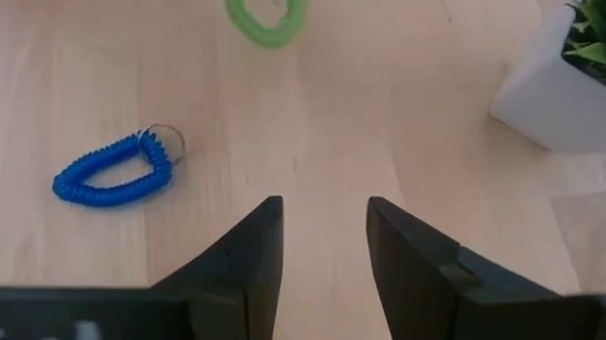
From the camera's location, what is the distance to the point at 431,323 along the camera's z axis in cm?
7.1

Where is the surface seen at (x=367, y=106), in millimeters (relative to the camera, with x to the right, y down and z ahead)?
(39, -39, 231)

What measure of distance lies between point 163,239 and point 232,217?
0.119 ft

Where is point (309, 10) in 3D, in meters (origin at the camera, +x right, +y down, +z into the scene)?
(0.004, -0.104, 0.244)

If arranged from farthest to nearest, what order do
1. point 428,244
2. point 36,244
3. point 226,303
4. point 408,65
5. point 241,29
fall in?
point 408,65 → point 241,29 → point 36,244 → point 428,244 → point 226,303

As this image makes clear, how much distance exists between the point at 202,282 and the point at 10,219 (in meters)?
0.174

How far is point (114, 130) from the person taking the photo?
0.200 m

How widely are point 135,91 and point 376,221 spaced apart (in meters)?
0.170

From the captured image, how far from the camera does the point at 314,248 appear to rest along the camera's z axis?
0.661 feet

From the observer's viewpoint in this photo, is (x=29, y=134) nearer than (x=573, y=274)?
Yes

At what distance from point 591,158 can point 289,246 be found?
0.672 feet

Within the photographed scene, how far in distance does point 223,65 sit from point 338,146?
84 mm

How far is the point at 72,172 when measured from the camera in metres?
0.183

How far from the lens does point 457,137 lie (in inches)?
9.27

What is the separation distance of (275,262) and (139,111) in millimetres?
151

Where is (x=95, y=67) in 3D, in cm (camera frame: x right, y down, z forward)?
(-11.9, -5.9, 20.8)

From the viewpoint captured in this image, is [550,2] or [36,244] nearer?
[36,244]

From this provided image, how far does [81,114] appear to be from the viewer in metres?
0.199

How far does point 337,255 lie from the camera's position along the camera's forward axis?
0.664 ft

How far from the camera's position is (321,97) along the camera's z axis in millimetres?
227

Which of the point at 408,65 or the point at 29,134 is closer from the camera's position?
the point at 29,134

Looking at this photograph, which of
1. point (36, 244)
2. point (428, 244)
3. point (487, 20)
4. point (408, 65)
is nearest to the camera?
point (428, 244)

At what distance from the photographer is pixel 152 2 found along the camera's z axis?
0.226m
